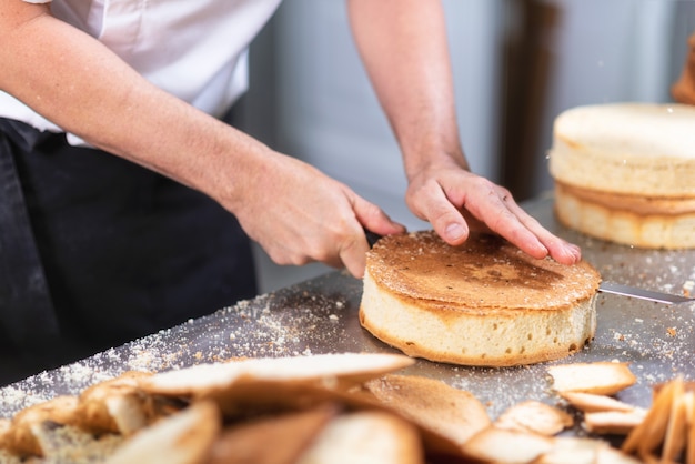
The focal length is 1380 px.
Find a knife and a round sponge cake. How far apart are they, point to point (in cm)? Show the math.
Knife: at (643, 293), depth ≈ 140.6 cm
Round sponge cake: at (475, 300), depth ≈ 131.2 cm
Difference in the image plane ≈ 18.0 cm
Depth difference = 140.6 - 131.2 = 9.4 cm
Total distance = √(difference in the image plane² + depth difference²) = √(18.0² + 9.4²) = 20.3 cm
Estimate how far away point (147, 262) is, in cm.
172.6
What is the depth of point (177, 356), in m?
1.32
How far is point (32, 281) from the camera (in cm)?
161.9
